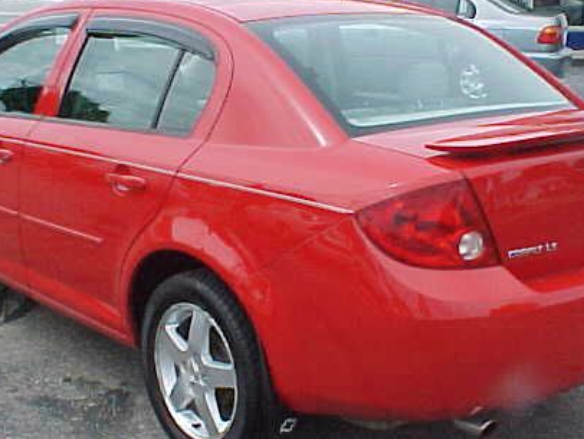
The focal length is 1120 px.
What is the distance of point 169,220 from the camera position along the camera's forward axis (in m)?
3.82

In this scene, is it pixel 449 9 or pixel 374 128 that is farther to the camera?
pixel 449 9

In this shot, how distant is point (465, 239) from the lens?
3262 millimetres

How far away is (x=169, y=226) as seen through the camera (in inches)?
150

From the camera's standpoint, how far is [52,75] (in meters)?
4.71

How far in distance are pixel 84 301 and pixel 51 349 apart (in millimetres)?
733

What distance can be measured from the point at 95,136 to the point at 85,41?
0.52 m

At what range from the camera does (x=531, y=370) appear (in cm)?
334

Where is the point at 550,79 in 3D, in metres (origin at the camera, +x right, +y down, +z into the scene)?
(1.04, -0.56, 4.56)

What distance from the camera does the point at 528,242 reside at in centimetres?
339

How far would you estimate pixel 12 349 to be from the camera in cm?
502

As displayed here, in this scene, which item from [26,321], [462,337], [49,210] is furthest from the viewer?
[26,321]

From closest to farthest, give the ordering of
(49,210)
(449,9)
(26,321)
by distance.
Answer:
(49,210)
(26,321)
(449,9)

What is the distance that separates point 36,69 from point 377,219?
2.24 m

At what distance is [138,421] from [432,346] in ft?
4.90

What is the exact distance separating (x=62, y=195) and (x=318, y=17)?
1.20m

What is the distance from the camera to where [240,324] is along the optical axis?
3.60m

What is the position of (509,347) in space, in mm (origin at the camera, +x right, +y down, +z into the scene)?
(627, 369, 3259)

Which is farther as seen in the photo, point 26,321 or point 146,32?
point 26,321

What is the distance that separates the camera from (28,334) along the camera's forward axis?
5213 millimetres

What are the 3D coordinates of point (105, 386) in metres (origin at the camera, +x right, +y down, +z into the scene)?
(-0.76, 0.68, 4.60)

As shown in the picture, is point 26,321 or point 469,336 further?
point 26,321

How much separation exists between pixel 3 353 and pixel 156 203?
4.88 ft
